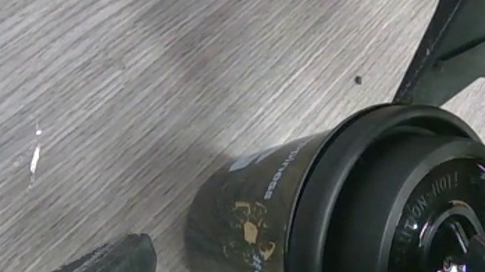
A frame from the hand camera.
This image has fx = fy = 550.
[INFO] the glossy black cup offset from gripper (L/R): right 5 mm
